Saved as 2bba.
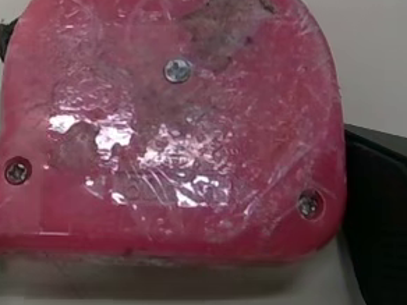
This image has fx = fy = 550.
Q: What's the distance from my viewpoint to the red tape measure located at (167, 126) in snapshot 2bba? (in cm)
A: 8.5cm
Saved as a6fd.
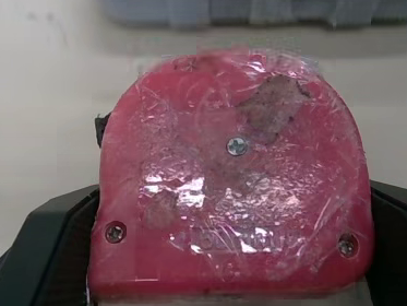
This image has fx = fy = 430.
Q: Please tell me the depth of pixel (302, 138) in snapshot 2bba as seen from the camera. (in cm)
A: 8.8cm
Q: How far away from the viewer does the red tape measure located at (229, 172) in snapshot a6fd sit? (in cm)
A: 8.7cm
